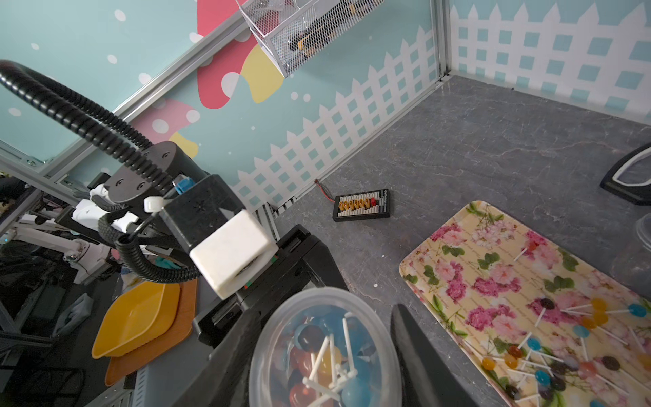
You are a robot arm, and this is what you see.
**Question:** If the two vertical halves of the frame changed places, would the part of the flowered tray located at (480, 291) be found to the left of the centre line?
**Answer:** Yes.

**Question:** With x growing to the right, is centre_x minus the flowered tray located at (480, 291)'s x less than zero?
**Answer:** Yes.

